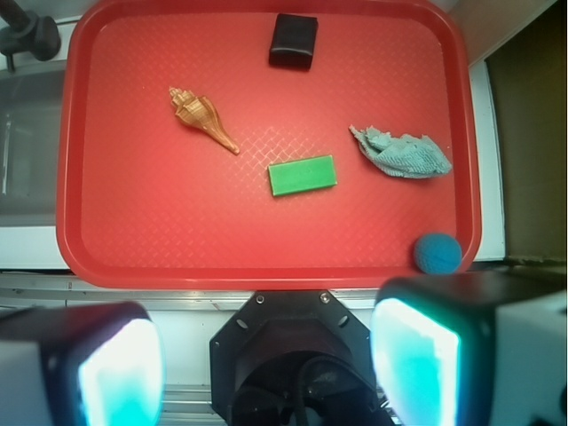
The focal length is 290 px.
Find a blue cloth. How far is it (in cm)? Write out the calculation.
Position in the image: (403, 153)
Opposite edges: (361, 148), (450, 162)
Span in the image = √((450 - 361)² + (162 - 148)²) = 90 px
Real span ≈ 8.2 cm
Depth = focal length · real span / span in the image = 290 · 8.2 / 90 = 26.4 cm
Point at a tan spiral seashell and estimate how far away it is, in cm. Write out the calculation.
Position in the image: (201, 118)
Opposite edges: (198, 130), (213, 104)
Span in the image = √((213 - 198)² + (130 - 104)²) = 30 px
Real span ≈ 2.8 cm
Depth = focal length · real span / span in the image = 290 · 2.8 / 30 = 27.1 cm
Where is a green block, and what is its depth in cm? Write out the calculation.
Position in the image: (303, 175)
Opposite edges: (269, 181), (335, 170)
Span in the image = √((335 - 269)² + (181 - 170)²) = 67 px
Real span ≈ 6.4 cm
Depth = focal length · real span / span in the image = 290 · 6.4 / 67 = 27.7 cm
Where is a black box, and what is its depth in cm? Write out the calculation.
Position in the image: (293, 40)
Opposite edges: (272, 38), (314, 45)
Span in the image = √((314 - 272)² + (45 - 38)²) = 43 px
Real span ≈ 4.1 cm
Depth = focal length · real span / span in the image = 290 · 4.1 / 43 = 27.7 cm
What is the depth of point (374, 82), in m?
0.301
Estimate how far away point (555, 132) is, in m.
0.242
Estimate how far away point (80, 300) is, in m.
0.283
